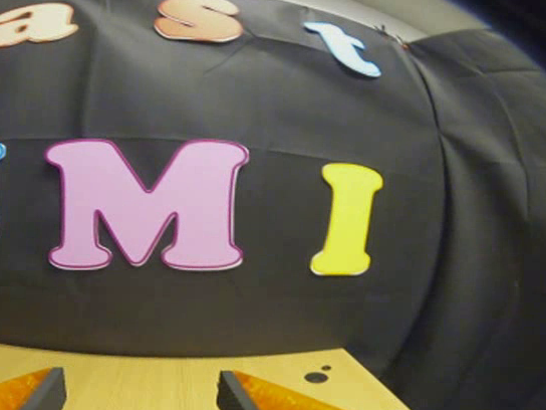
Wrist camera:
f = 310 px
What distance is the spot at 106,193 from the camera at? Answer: About 50.7 centimetres.
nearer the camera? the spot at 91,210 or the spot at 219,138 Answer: The spot at 91,210.
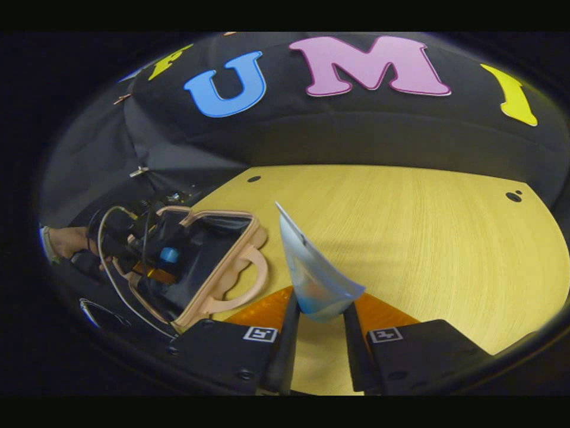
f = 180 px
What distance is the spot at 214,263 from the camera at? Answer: About 33.9 centimetres.
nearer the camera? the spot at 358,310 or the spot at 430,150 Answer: The spot at 358,310.
